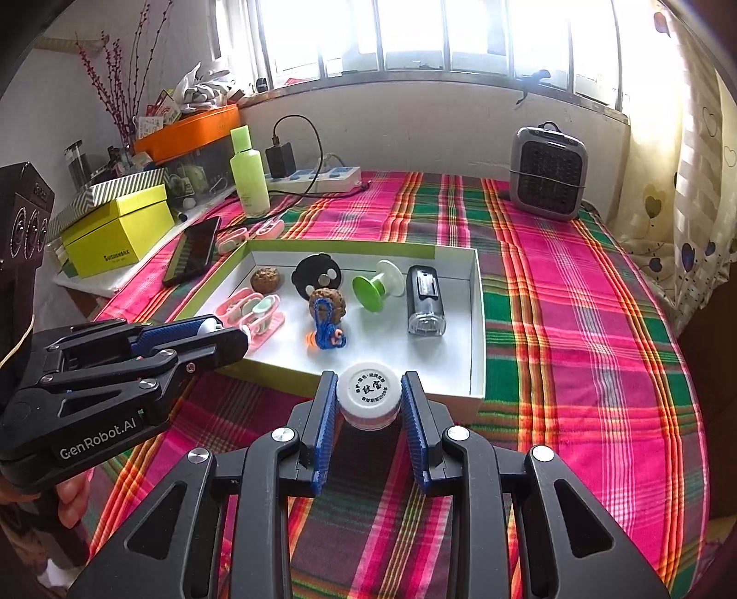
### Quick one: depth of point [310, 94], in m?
0.504 metres

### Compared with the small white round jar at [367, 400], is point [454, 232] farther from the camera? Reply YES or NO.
YES

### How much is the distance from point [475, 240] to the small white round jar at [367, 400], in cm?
25.9 centimetres

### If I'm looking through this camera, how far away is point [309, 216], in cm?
38.3 centimetres

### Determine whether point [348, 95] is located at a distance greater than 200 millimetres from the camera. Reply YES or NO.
YES

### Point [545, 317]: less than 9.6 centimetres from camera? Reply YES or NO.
NO

